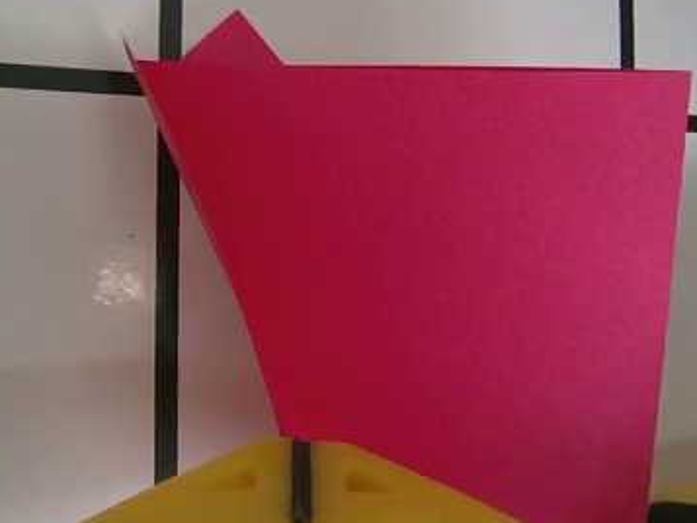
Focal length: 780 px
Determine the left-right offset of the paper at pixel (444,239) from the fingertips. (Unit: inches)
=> About 0.9 inches right.
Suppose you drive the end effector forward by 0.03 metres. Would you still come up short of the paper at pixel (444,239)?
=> Yes.
